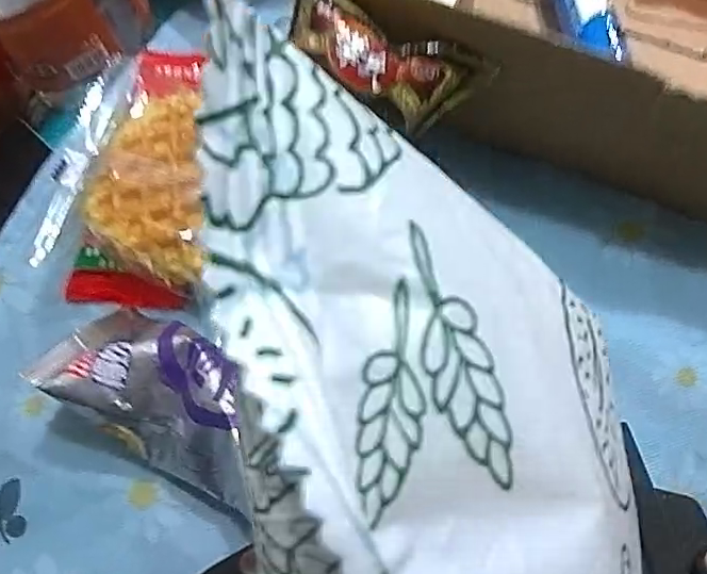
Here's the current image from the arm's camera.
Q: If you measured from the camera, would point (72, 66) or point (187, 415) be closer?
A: Point (187, 415).
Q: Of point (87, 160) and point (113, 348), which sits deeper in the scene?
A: Point (87, 160).
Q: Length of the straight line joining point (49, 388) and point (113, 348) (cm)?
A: Around 3.0 cm.
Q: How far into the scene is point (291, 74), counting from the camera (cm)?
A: Around 5.5 cm.
